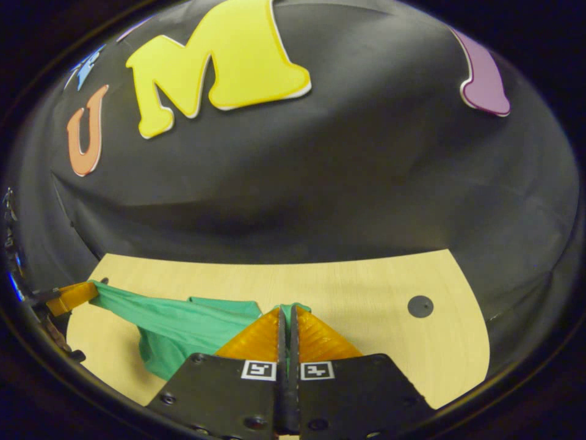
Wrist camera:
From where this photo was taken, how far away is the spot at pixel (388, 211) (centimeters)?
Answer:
Maybe 31.8 centimeters.
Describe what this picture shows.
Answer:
A gripper with orange fingers holds a green cloth over a light wooden table, with another orange gripper finger at the cloth's left end and colorful letters on a black backdrop behind.
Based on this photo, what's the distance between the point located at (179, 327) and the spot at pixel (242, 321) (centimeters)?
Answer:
13.3 centimeters or so.
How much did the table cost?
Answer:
The photo doesn't show what the table cost, so I can't tell.
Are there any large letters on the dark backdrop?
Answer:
Yes, there are.
